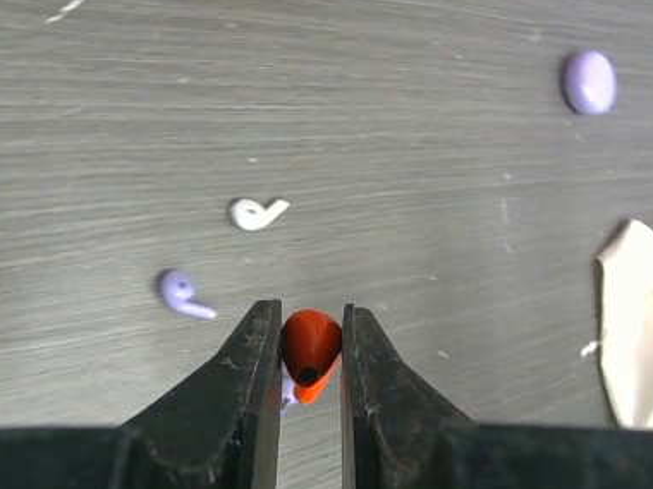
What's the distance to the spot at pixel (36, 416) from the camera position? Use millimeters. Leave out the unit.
287
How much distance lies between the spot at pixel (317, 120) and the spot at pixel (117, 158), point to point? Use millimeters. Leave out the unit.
119
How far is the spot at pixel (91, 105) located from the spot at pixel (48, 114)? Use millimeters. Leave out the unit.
20
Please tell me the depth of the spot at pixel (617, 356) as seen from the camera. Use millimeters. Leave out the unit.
542
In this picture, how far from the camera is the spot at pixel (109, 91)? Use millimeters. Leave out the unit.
308
